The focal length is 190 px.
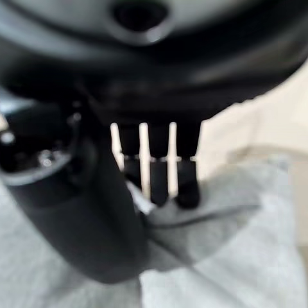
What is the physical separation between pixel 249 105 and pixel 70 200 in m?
0.302

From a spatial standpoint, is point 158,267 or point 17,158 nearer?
point 17,158

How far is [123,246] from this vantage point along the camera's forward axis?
9.3 cm

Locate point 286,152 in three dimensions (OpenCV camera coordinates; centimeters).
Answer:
(17.7, -0.2, 25.8)

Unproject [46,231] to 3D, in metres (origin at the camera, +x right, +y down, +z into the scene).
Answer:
(-0.043, 0.031, 0.076)

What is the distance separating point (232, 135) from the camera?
0.306 m

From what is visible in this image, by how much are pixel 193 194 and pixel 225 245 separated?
0.045m

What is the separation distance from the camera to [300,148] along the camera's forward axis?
254 millimetres

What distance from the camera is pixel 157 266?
12.0cm

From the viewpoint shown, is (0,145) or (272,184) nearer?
(0,145)

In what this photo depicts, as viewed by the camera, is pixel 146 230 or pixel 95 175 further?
pixel 146 230

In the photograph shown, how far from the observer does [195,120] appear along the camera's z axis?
9.1 centimetres

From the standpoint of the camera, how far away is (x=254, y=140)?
0.932ft

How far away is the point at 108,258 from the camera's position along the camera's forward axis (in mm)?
92

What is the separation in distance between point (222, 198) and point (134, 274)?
0.085m

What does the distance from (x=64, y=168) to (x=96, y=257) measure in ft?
0.167

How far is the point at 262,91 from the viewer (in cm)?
7.0

